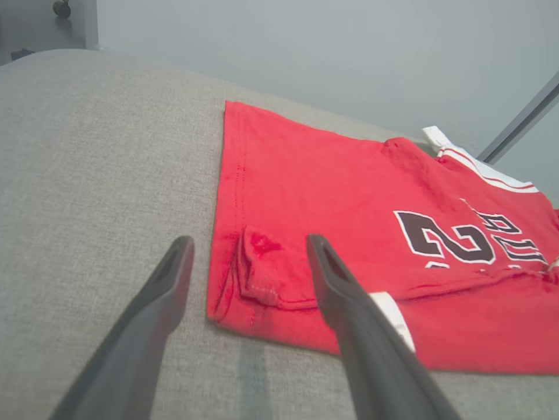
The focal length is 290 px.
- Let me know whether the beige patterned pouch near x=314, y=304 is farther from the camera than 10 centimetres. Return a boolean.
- I can't answer that: there isn't a beige patterned pouch in the photo.
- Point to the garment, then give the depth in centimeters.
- x=349, y=233, 20.3 centimetres
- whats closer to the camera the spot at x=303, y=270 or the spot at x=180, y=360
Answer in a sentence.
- Checking the spot at x=303, y=270 against the spot at x=180, y=360, the one with less depth is the spot at x=180, y=360.
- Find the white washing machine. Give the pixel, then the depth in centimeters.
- I can't answer that: there isn't a white washing machine in the photo.
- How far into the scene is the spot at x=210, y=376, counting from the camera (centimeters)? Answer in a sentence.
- The picture puts the spot at x=210, y=376 at a depth of 11.9 centimetres.
